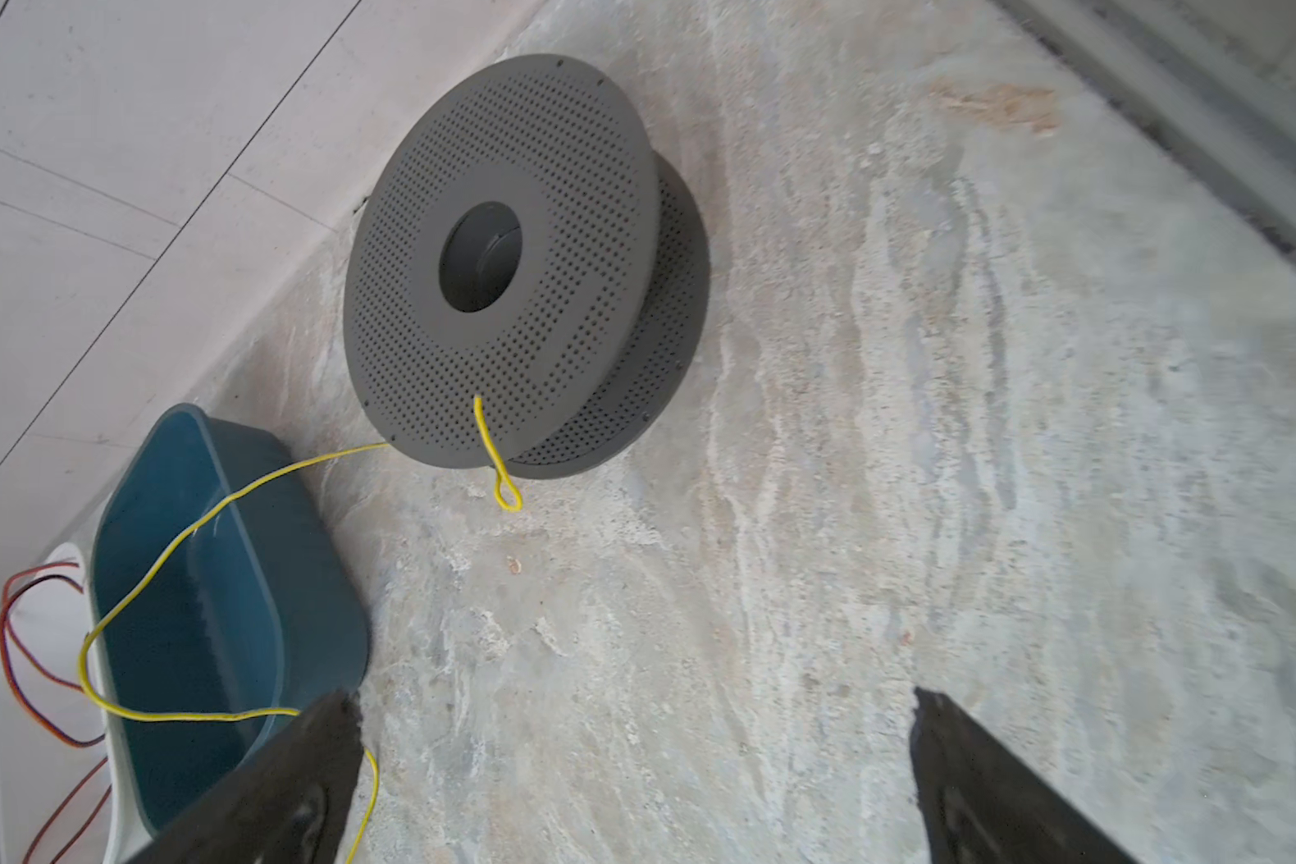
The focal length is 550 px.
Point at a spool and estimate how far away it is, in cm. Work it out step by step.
Position in the image: (530, 246)
Endpoints: (506, 459), (554, 55)
Size in pixels = √((554 − 506)² + (459 − 55)²) = 407 px
Physical size ≈ 18.8 cm
Depth = focal length × physical size / size in pixels = 550 × 18.8 / 407 = 25.4 cm
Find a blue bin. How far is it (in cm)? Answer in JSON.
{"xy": [245, 629], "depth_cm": 41.3}
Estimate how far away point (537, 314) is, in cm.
25.3
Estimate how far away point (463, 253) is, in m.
0.294
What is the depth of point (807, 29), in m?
0.287
